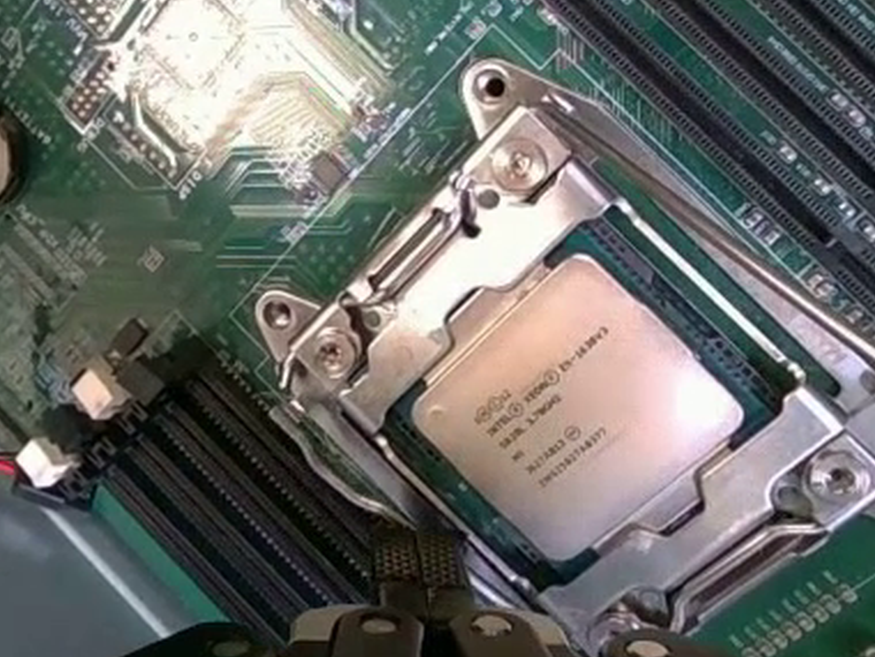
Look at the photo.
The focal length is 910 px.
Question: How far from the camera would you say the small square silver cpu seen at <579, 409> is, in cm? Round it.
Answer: 15 centimeters

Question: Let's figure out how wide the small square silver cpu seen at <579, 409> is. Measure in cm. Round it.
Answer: 4 centimeters

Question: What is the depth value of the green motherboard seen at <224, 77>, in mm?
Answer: 163 millimeters

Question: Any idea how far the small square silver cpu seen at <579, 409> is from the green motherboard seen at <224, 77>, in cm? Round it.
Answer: 8 centimeters

